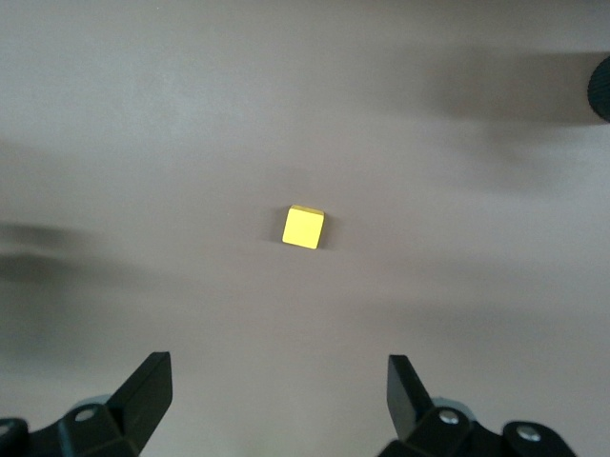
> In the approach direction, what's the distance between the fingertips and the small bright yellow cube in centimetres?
About 36 cm
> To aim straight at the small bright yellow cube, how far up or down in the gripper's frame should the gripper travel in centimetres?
Up by 3 cm
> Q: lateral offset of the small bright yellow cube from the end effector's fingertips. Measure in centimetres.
Right by 1 cm
